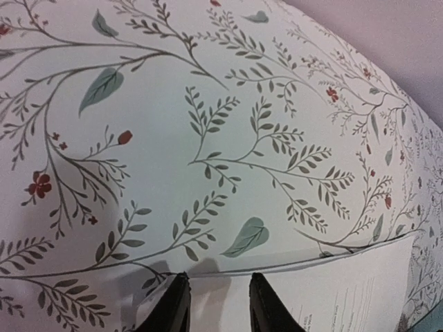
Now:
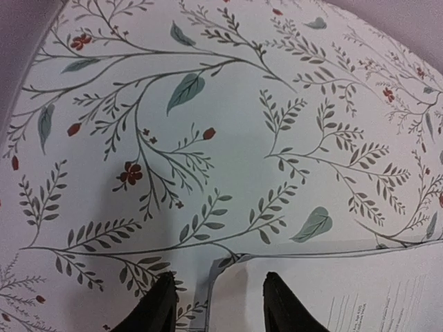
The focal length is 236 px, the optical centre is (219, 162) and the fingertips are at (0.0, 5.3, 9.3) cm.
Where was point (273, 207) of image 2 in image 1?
[199, 220]
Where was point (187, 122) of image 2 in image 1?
[100, 124]
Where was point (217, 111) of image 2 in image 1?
[135, 111]
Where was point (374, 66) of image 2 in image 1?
[317, 64]
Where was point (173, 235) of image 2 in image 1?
[88, 255]
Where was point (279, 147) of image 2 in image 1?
[206, 152]
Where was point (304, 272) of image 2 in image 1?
[238, 291]
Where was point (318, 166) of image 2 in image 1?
[251, 172]
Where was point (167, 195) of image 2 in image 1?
[78, 209]
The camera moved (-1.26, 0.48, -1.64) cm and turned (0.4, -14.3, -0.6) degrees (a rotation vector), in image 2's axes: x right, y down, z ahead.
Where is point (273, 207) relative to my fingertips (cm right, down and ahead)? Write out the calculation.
In image 1: (199, 220)
Lens distortion: too large to triangulate
Estimated depth ≈ 13.8 cm
Right of the camera ≈ 3.2 cm
Down from the camera ≈ 2.8 cm
From the fingertips = (right, down, depth) - fingertips = (3.2, 2.8, 13.8) - (0.0, 5.3, 9.3) = (3.2, -2.5, 4.5) cm
Is that point where the fingertips would close? no
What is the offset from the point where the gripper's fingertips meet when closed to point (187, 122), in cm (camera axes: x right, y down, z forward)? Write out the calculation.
In image 1: (100, 124)
Lens distortion: too large to triangulate
Estimated depth ≈ 13.9 cm
Right of the camera = (x - centre x) · depth / focal length = (187 - 219) · 13.9 / 236 = -1.9 cm
Down from the camera = (y - centre y) · depth / focal length = (122 - 162) · 13.9 / 236 = -2.4 cm
From the fingertips = (right, down, depth) - fingertips = (-1.9, -2.4, 13.9) - (0.0, 5.3, 9.3) = (-1.9, -7.7, 4.6) cm
Is that point where the fingertips would close? no
